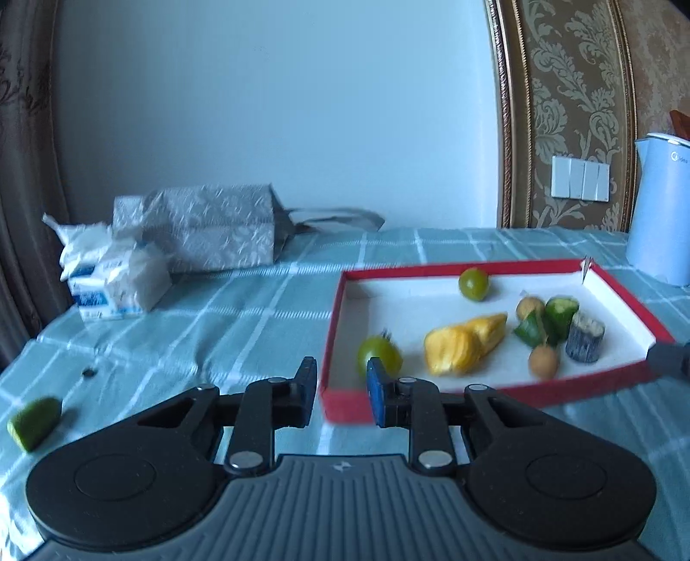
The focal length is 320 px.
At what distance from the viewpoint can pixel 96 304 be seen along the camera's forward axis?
347 millimetres

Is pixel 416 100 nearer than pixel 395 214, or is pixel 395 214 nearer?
pixel 416 100

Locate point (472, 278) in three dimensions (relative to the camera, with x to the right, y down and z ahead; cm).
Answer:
(13.5, -0.9, 31.5)

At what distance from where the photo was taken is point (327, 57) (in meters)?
0.568

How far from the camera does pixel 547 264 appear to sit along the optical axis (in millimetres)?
330

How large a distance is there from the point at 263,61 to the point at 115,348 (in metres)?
0.649

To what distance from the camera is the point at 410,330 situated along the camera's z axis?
29.4cm

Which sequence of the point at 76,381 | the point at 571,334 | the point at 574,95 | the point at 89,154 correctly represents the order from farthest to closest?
1. the point at 89,154
2. the point at 574,95
3. the point at 76,381
4. the point at 571,334

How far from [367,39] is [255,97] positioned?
0.279 meters

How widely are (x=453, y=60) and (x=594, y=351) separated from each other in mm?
626

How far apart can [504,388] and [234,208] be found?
1.337ft

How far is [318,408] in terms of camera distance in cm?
22.2

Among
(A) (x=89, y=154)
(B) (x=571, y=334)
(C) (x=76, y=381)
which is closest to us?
(B) (x=571, y=334)

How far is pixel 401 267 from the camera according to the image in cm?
34.9

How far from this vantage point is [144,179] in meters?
0.725

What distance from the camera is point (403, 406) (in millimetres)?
96

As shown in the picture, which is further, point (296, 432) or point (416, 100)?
point (416, 100)

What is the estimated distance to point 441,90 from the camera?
569 mm

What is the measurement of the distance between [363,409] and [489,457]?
0.456 ft

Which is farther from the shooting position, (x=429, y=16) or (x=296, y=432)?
(x=429, y=16)

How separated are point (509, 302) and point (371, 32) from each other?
0.610 meters

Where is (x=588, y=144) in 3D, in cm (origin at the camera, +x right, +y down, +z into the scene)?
(54.4, -31.5, 50.4)

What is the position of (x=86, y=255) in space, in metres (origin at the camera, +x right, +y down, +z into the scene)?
(-0.346, -0.044, 0.336)
